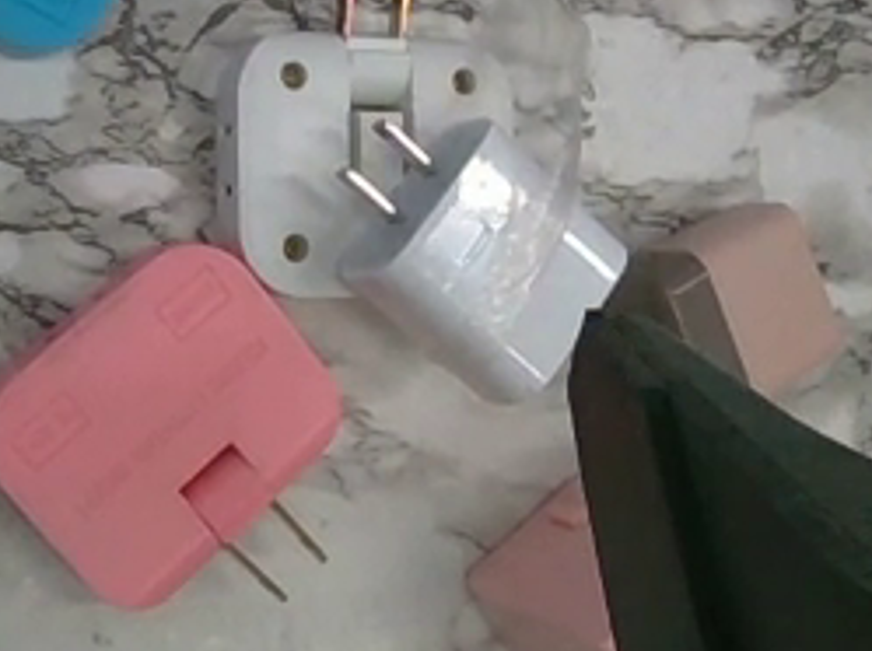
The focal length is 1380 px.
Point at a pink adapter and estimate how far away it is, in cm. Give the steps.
Position in the image: (173, 404)
Edges: (64, 554), (304, 344)
Size in pixels = sqrt((304 - 64)^2 + (554 - 344)^2) = 319 px
Actual size: about 6.3 cm
Distance = focal length * actual size / size in pixels = 1380 * 6.3 / 319 = 27.3 cm
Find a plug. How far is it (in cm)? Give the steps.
Position in the image: (446, 246)
Edges: (401, 326), (535, 164)
Size in pixels = sqrt((535 - 401)^2 + (326 - 164)^2) = 210 px
Actual size: about 4.2 cm
Distance = focal length * actual size / size in pixels = 1380 * 4.2 / 210 = 27.6 cm
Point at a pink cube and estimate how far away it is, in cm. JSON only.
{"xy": [537, 586], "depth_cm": 29.4}
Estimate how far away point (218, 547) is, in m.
0.280
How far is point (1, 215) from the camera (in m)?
0.280
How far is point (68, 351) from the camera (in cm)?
26.7
